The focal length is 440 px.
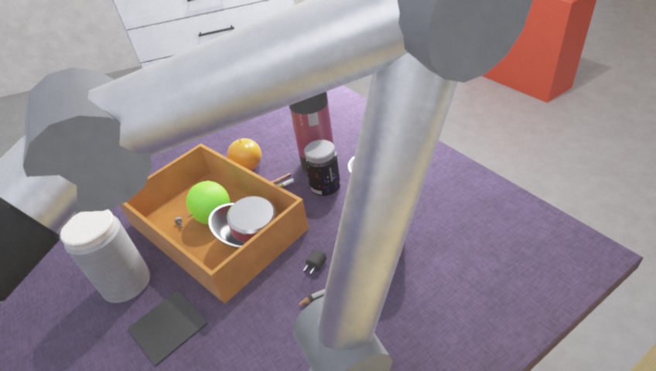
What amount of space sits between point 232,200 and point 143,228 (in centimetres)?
17.4

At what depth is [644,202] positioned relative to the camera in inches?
64.80

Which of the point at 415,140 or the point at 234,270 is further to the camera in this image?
the point at 234,270

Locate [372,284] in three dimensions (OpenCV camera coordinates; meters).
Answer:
(0.041, 0.090, 0.404)

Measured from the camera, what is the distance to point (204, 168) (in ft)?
3.13

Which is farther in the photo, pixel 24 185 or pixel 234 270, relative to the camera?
pixel 234 270

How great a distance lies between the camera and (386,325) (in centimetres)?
65.0

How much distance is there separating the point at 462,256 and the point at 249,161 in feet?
1.52

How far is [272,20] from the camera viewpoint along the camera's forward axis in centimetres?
29.4

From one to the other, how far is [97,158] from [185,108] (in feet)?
0.25

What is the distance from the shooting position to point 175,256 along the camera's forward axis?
0.76m

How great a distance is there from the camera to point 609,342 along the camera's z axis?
1.27m

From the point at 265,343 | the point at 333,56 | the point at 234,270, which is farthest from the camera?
the point at 234,270

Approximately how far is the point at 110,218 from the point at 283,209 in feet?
0.96

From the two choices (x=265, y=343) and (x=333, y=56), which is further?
(x=265, y=343)

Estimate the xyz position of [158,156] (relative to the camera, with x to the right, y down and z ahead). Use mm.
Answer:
(-402, -69, 1044)

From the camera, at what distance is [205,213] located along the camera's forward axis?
0.80 m

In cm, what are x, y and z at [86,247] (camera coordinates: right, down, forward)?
(-35.3, 9.1, 64.4)

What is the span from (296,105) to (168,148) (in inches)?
19.82

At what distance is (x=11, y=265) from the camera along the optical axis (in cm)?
29.4

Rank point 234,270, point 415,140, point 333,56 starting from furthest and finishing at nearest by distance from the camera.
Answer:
point 234,270, point 415,140, point 333,56

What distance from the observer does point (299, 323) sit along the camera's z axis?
503mm

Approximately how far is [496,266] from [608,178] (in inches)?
53.84
